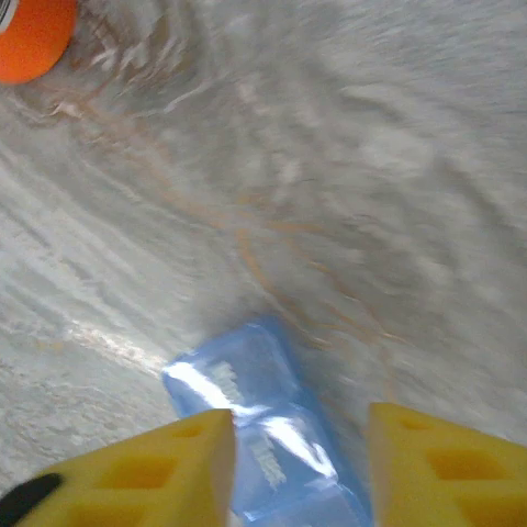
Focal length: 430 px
### How far must I push the gripper forward so the fingertips line up with the pill box at (257, 412), in cm? Answer in JSON.
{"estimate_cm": 3.6}

### Would you say the pill box at (257, 412) is left or right of the gripper? Answer in JSON.
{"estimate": "left"}

